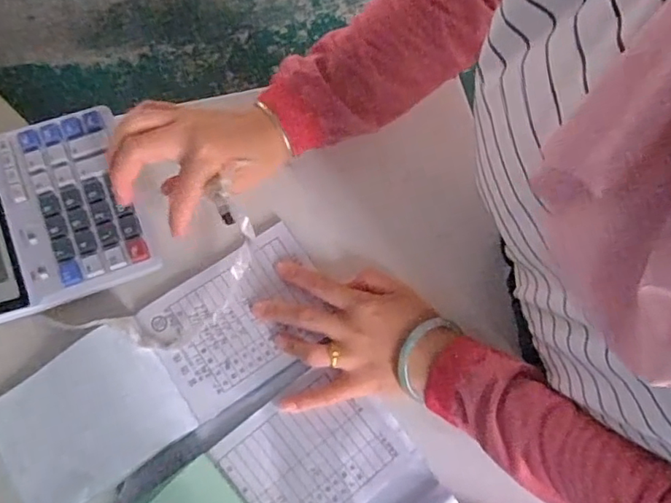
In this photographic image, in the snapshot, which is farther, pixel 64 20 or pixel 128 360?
pixel 64 20

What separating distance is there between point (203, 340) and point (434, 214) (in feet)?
0.76

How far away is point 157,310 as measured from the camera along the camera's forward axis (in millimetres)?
429

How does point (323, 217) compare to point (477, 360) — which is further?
point (323, 217)

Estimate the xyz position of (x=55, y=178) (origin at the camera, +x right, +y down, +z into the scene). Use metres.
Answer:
(-0.232, -0.060, 0.439)

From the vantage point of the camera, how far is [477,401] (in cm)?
36.7

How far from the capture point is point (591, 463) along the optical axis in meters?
0.32

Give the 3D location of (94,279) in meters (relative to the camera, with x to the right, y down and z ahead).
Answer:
(-0.193, 0.023, 0.419)

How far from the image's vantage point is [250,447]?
0.40 meters

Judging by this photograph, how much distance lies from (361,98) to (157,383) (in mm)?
274

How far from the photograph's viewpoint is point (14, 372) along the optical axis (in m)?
0.41

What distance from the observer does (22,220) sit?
0.43 m

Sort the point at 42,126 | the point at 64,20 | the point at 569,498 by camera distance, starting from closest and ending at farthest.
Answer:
1. the point at 569,498
2. the point at 42,126
3. the point at 64,20

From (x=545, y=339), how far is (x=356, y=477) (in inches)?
6.87

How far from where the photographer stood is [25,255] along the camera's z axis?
421mm

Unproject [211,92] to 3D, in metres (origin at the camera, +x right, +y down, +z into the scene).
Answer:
(-0.355, -0.447, 1.528)

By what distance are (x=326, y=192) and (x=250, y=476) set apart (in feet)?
0.81

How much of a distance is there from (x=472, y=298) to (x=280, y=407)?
0.18 metres

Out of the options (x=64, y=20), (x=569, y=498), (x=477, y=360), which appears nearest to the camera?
(x=569, y=498)

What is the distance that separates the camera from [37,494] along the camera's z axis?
0.38 m

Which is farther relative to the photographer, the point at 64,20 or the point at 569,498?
the point at 64,20

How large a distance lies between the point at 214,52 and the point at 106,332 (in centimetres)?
129.5

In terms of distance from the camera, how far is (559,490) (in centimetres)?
33.0
